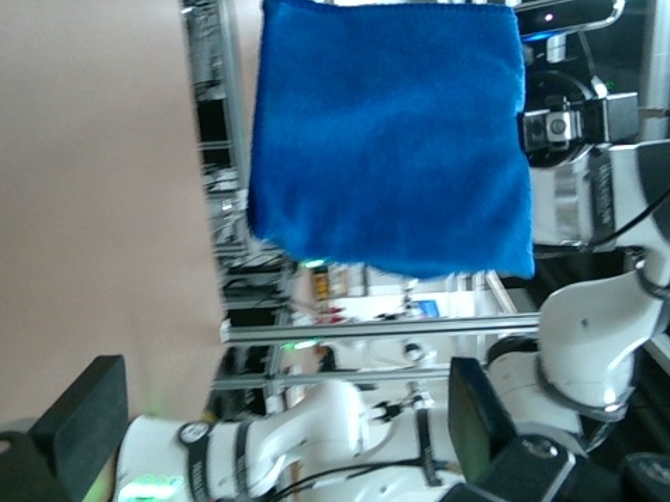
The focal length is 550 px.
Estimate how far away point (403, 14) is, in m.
0.31
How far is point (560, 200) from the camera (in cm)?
43.9
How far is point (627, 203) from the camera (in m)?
0.44
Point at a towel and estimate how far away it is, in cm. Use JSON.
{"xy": [392, 169], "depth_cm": 29.0}
